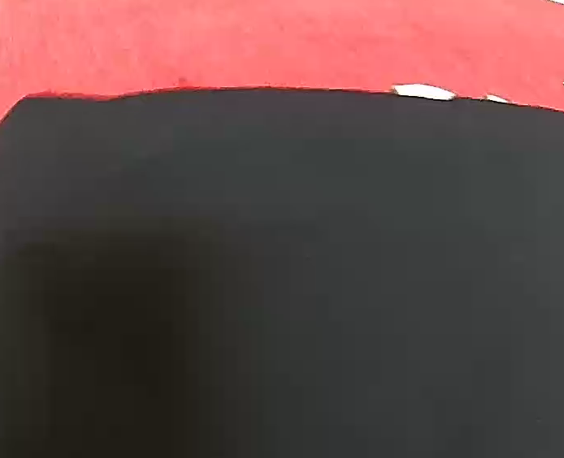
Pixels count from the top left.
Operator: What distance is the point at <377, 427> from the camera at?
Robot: roughly 11cm
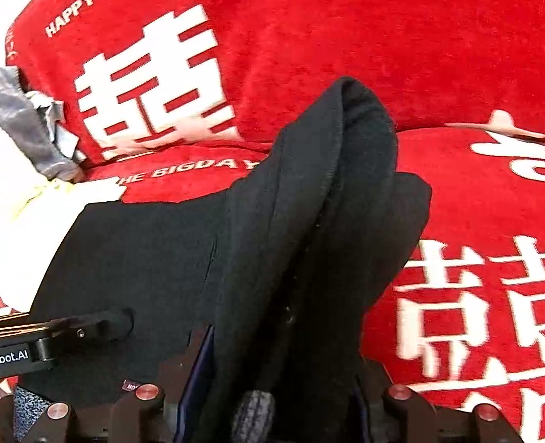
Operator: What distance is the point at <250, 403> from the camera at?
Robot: roughly 8cm
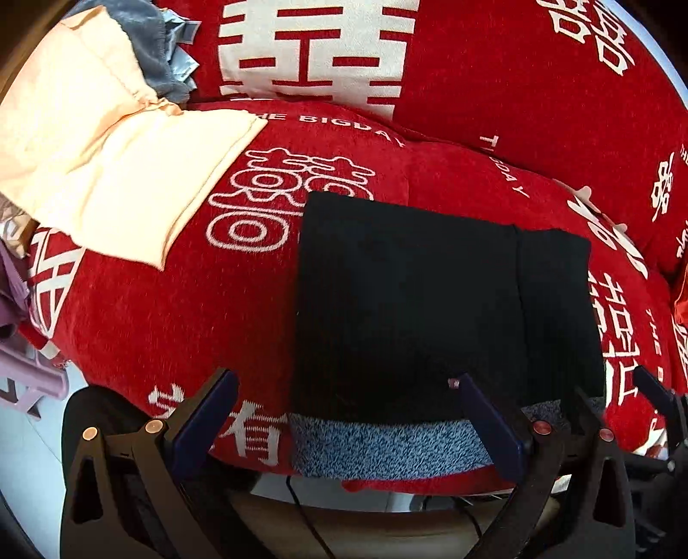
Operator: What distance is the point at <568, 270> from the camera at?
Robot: roughly 17cm
